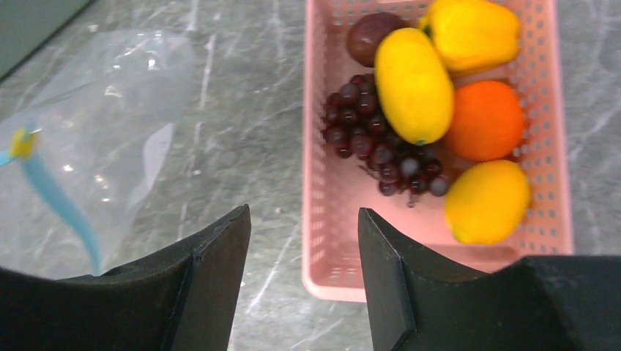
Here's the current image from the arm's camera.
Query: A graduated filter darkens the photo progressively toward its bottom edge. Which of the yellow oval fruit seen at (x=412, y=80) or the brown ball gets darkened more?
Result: The yellow oval fruit
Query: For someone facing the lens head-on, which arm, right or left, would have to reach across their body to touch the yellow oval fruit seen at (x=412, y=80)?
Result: Right
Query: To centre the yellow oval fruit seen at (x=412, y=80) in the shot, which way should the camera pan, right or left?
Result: Right
